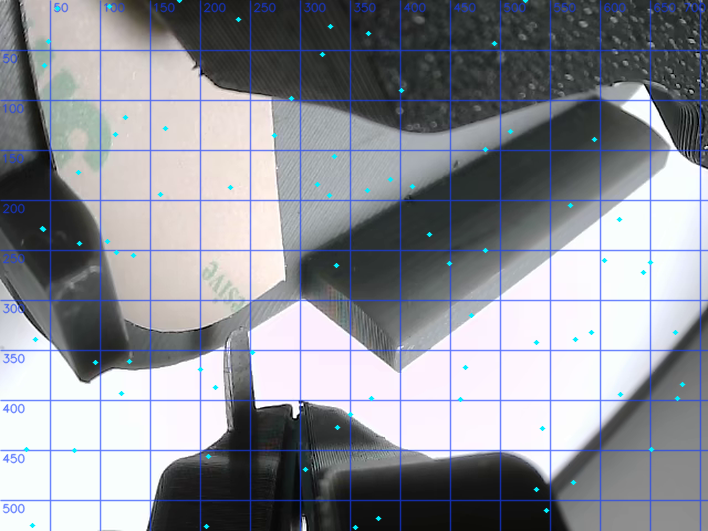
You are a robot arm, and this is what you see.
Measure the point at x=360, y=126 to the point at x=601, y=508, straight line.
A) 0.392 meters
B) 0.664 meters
B
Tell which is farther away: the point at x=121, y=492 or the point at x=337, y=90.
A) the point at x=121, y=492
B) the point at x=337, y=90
A
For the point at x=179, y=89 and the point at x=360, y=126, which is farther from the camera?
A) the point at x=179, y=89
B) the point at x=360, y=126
B
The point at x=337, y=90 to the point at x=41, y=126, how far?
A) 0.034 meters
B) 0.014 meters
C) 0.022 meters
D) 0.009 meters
A
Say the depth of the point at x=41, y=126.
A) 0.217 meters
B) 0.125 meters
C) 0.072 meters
C
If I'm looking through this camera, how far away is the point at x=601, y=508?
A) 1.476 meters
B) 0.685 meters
B
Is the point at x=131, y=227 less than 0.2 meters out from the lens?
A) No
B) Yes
B
